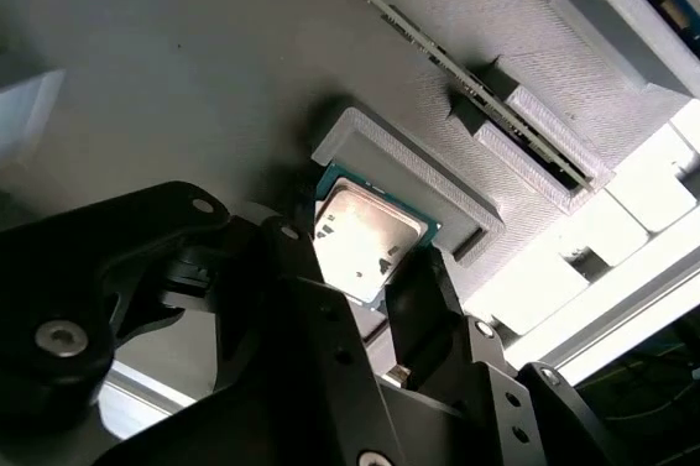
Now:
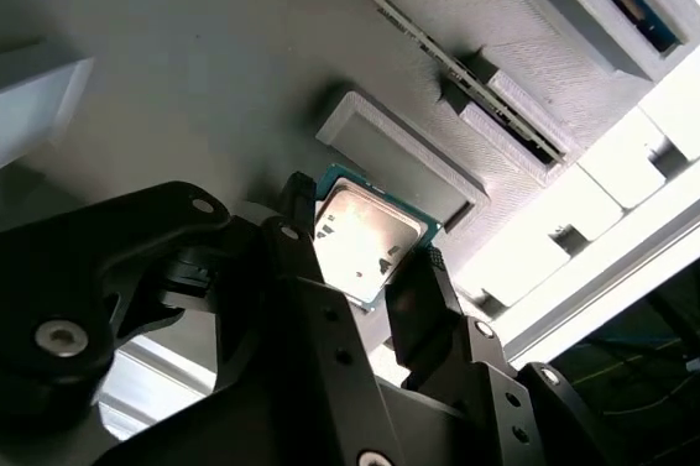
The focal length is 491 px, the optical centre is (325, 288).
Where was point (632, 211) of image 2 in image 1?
[658, 235]
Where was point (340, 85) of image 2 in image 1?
[339, 99]
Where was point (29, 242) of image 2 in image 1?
on the gripper
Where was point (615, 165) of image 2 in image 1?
[641, 185]
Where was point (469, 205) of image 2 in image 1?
[481, 232]
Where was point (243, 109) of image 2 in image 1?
[230, 125]
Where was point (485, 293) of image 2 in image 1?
[495, 320]
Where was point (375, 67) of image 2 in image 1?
[378, 79]
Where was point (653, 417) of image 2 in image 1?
[656, 422]
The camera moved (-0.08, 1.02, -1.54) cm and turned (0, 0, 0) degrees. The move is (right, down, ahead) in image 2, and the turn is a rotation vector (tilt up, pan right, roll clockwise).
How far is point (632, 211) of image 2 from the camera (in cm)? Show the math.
Match in image 1: (658, 235)
Lens distortion: small
Without the rotation = (658, 235) rotated by (0, 0, 0) degrees = (658, 235)
Parallax in x = 658 - 632 = 26 px
Pixels from centre = 658 - 325 = 333 px
Depth = (focal length * move right - pixels from centre * move ahead) / parallax = (491 * (-0.08) - 333 * (-1.54)) / 26 = (-39.28 - (-512.82)) / 26 = 473.54 / 26 = 18.2 cm
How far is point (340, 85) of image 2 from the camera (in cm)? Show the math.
Match in image 1: (339, 99)
Lens distortion: small
Without the rotation = (339, 99) rotated by (0, 0, 0) degrees = (339, 99)
Parallax in y = 99 - 85 = 14 px
Pixels from centre = 99 - 288 = -189 px
Depth = (focal length * move down - pixels from centre * move ahead) / parallax = (491 * 1.02 - (-189) * (-1.54)) / 14 = (500.82 - 291.06) / 14 = 209.76 / 14 = 15.0 cm
